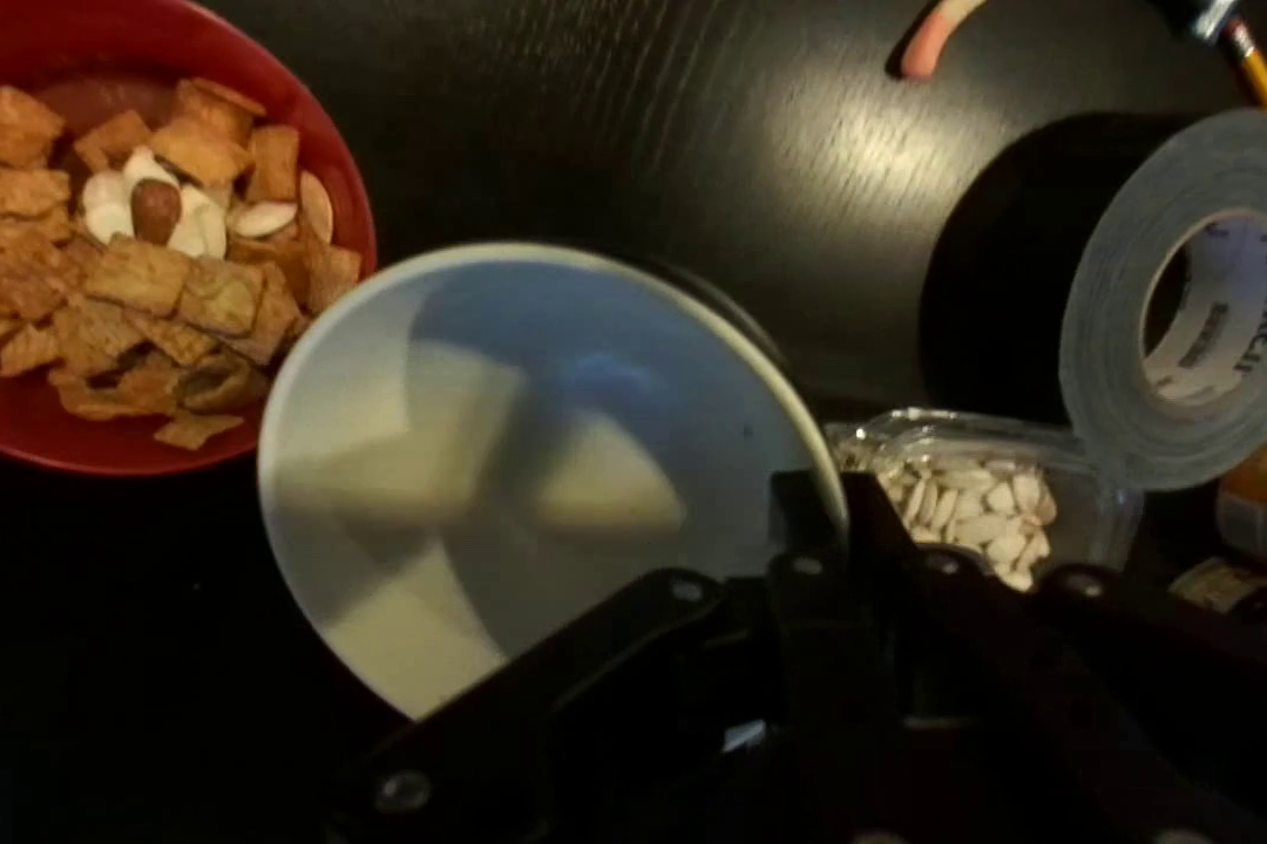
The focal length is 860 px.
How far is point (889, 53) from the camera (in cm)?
32.2
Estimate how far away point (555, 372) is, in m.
0.19
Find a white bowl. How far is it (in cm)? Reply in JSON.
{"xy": [535, 426], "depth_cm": 19.8}
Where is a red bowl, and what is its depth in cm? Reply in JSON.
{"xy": [97, 54], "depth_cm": 23.5}
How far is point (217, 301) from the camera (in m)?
0.23
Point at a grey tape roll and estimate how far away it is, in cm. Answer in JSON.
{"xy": [1130, 206], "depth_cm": 31.9}
